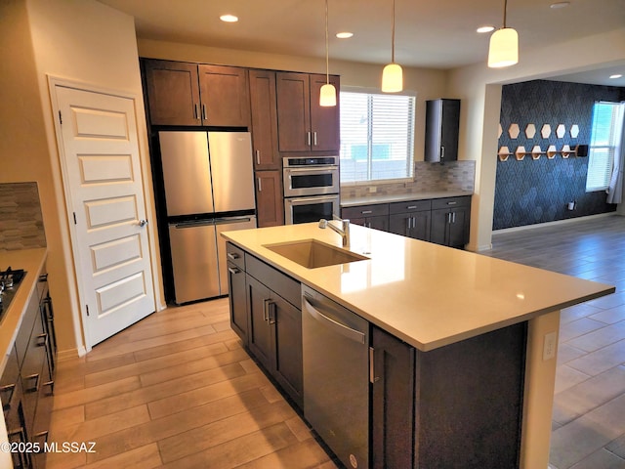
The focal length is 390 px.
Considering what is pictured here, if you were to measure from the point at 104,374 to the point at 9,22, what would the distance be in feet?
7.86

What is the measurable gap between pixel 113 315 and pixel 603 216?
9.70m

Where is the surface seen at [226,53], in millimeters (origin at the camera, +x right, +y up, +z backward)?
(-970, 2033, -4418)

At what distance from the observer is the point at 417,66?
18.8 ft

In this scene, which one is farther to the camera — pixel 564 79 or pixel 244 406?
pixel 564 79

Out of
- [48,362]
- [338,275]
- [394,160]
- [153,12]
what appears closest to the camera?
[338,275]

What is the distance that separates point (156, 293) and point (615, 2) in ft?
15.7

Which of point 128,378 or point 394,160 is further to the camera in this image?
point 394,160

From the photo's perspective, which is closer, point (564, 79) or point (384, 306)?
point (384, 306)

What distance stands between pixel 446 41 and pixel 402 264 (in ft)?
11.2

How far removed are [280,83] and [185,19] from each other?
116 cm

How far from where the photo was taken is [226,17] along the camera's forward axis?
3.39 metres

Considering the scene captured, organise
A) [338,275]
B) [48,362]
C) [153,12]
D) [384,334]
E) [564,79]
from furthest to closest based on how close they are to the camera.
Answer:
1. [564,79]
2. [153,12]
3. [48,362]
4. [338,275]
5. [384,334]

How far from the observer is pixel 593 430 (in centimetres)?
208

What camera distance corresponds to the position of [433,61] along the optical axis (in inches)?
211

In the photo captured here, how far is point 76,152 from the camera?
293 centimetres

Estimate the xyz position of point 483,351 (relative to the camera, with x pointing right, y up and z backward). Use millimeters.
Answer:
(640, -436, -1470)

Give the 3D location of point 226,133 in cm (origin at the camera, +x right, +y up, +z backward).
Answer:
(-86, 101, -394)

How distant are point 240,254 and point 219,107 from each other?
1924mm

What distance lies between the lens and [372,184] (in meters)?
5.80

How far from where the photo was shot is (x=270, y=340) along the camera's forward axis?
8.04ft

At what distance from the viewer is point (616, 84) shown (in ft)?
26.1

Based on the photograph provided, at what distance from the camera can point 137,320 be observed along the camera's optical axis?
11.8ft
